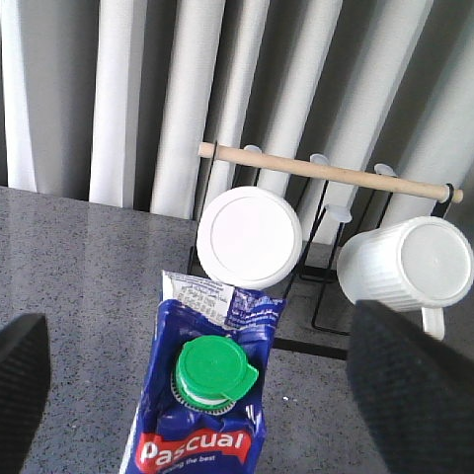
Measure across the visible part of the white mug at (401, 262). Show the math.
Actual size ≈ 11.0 cm
Edge pixels: (349, 240), (467, 291)
Size in pixels = √((467 - 349)² + (291 - 240)²) = 129 px
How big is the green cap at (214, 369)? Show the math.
Actual size ≈ 3.3 cm
Edge pixels: (180, 393), (242, 350)
Size in pixels = √((242 - 180)² + (393 - 350)²) = 75 px
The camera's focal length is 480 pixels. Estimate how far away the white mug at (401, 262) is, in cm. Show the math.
Depth = focal length × actual size / size in pixels = 480 × 11.0 / 129 = 40.9 cm
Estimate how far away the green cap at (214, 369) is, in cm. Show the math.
Depth = focal length × actual size / size in pixels = 480 × 3.3 / 75 = 21.1 cm
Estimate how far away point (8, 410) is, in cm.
8.4
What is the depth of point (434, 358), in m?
0.080
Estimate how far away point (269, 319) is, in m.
0.237
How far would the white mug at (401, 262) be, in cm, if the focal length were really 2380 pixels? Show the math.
Depth = focal length × actual size / size in pixels = 2380 × 11.0 / 129 = 202.9 cm
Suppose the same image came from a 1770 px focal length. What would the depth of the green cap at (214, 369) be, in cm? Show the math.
Depth = focal length × actual size / size in pixels = 1770 × 3.3 / 75 = 77.9 cm
